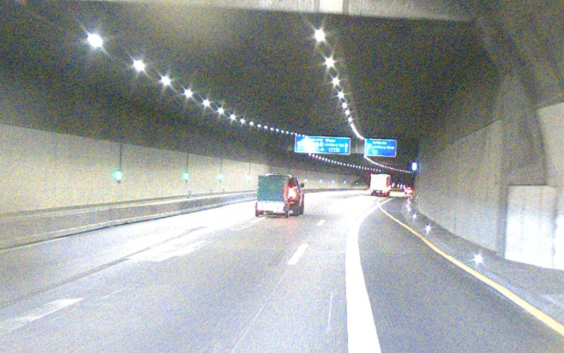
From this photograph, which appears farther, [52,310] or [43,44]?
[43,44]

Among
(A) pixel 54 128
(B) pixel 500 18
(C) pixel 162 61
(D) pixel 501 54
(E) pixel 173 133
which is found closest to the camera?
(B) pixel 500 18

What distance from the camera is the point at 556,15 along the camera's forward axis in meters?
15.4

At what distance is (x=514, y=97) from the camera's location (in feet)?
65.3

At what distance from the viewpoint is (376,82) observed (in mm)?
34593

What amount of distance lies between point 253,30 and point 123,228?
26.9 ft

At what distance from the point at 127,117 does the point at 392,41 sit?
104ft

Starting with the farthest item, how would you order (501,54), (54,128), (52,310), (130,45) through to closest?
(54,128) → (130,45) → (501,54) → (52,310)

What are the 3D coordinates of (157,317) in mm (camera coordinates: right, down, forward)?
(-1383, 1504, 10887)

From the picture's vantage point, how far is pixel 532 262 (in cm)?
1841

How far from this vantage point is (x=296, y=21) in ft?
73.4

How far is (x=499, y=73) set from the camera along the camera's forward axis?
22758mm

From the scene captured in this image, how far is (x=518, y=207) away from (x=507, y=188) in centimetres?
116

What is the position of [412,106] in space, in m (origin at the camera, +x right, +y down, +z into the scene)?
(6.09, -3.10, 44.10)

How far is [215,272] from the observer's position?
16307 mm

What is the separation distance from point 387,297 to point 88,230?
50.9 ft

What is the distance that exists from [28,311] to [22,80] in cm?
2580

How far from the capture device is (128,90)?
1727 inches

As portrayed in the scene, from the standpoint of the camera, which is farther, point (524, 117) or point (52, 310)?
point (524, 117)

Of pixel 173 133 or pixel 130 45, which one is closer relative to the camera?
pixel 130 45

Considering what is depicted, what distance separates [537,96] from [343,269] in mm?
5721

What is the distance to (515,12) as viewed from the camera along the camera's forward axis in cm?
1735

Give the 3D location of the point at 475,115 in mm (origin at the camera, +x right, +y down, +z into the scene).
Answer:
(5517, -1680, 26935)
